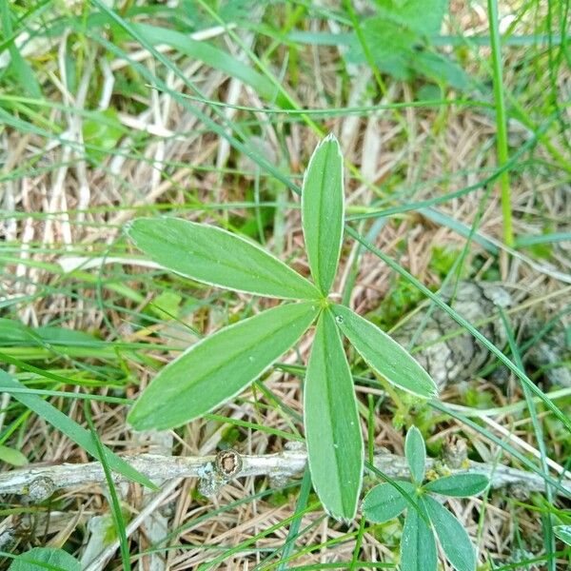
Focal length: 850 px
the green leaflet at column 332, row 423 range from camera: 119 mm
depth at the green plant at column 279, row 332: 122 mm
the spot at column 47, row 454 vs the spot at column 311, row 240 closest: the spot at column 311, row 240
the knot on branch at column 220, row 472 distance to camera: 134 mm
the spot at column 246, row 372 depth from viewpoint: 117 mm
distance from camera to the spot at column 383, row 471: 145 mm
